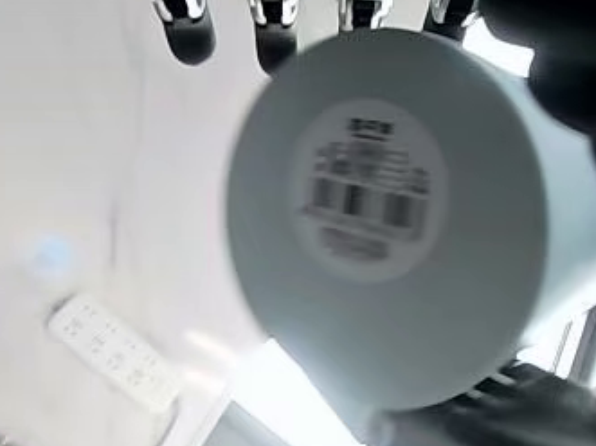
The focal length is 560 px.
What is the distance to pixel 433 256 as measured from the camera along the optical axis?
0.11m

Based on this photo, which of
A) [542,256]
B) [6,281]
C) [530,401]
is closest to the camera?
[542,256]

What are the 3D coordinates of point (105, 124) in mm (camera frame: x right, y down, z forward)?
(-290, -151, 895)

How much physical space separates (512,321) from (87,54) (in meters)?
0.91

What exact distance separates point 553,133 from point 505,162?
0.01 metres

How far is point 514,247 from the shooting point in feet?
0.34

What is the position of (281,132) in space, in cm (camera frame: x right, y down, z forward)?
(-0.4, -2.1, 13.3)

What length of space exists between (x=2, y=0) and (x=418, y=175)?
906mm

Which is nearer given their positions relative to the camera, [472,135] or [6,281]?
[472,135]

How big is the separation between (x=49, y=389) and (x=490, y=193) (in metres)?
0.83

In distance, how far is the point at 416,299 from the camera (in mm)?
120

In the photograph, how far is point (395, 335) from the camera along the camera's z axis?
126 millimetres

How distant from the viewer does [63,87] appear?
87.0 centimetres

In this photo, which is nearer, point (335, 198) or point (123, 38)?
point (335, 198)

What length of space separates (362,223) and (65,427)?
81.8 centimetres

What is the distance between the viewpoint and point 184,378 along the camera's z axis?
2.959 feet

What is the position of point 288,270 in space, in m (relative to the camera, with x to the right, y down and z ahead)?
(-0.002, 0.011, 0.134)

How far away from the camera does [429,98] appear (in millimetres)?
109

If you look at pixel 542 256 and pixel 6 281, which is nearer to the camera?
pixel 542 256

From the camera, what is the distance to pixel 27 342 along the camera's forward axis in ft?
2.66

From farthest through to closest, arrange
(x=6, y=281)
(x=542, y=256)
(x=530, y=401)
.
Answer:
(x=6, y=281), (x=530, y=401), (x=542, y=256)

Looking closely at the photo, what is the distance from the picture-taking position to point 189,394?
2.966 feet

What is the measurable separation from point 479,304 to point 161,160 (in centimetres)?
87.0
